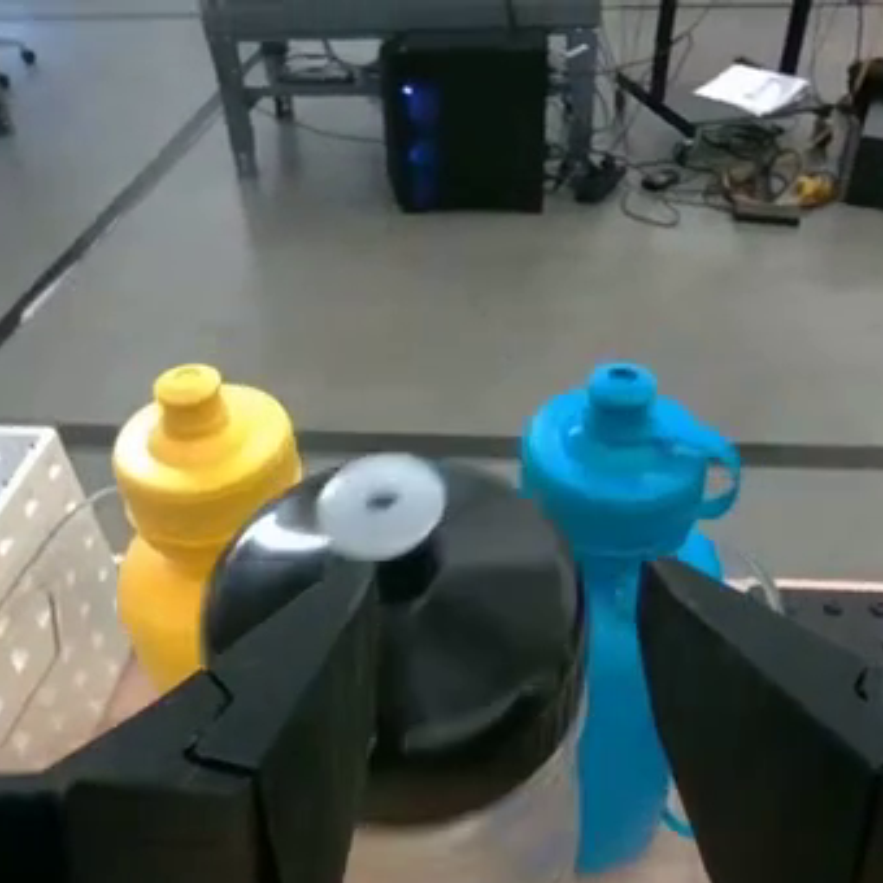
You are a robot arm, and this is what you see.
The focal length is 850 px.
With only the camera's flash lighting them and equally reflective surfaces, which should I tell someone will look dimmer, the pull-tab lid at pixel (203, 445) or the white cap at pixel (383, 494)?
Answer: The pull-tab lid.
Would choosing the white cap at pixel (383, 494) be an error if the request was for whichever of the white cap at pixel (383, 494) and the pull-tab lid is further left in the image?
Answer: Yes.
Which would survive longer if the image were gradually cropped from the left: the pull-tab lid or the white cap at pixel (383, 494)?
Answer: The white cap.
